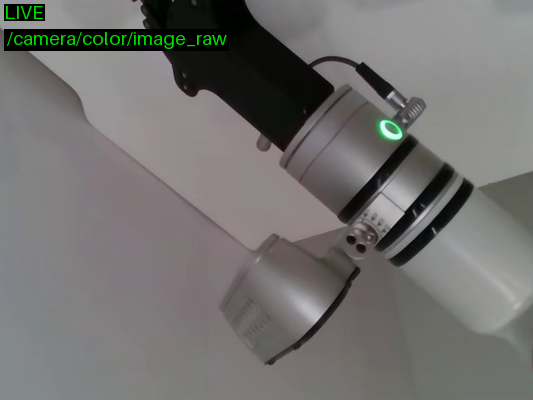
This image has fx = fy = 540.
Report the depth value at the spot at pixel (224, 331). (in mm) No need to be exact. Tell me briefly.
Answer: The camera is 691 millimeters from the spot at pixel (224, 331).
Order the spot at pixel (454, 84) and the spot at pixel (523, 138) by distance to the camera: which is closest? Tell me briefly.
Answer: The spot at pixel (454, 84) is the nearer one.
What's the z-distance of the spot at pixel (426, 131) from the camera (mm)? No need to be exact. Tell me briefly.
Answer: Maybe 628 millimeters.
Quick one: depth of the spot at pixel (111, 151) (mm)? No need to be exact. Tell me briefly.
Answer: Its depth is about 627 millimeters.
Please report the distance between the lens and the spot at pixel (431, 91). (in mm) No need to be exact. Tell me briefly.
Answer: Maybe 573 millimeters.
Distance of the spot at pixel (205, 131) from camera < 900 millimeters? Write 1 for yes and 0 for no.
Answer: 1
